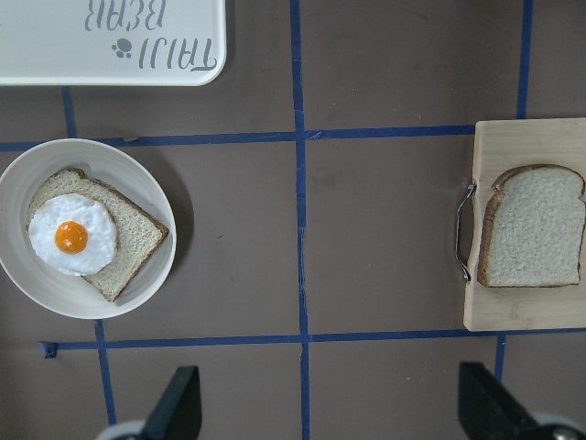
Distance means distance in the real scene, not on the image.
Q: What is the Euclidean distance between the spot at [525, 383] and the spot at [74, 104]?
A: 61.6 cm
Q: What's the camera depth reading for the spot at [175, 253]?
A: Roughly 48.8 cm.
Q: does the camera sit more than 30 cm from the spot at [74, 104]
True or false?
A: True.
Q: Please report the distance between the lens and the spot at [351, 268].
A: Looks like 49.1 cm.
